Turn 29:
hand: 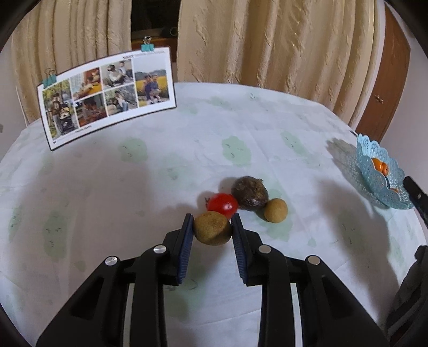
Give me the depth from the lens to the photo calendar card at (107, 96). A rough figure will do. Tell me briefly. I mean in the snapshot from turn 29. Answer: Looks like 239 mm.
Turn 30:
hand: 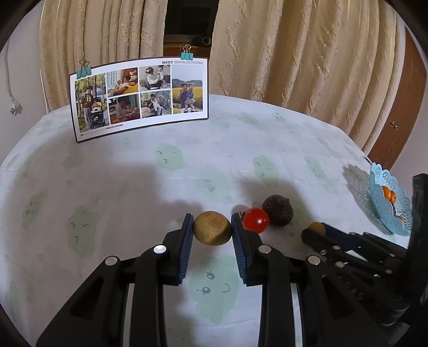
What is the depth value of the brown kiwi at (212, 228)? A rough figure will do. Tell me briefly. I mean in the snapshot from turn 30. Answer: The depth is 105 mm.
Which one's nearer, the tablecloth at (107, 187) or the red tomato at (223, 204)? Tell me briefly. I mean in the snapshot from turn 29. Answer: It's the red tomato.
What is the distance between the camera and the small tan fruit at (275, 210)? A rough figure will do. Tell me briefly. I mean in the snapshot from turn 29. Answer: Somewhere near 151 mm.
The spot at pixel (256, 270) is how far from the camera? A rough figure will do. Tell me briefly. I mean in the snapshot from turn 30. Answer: I'd say 66 mm.
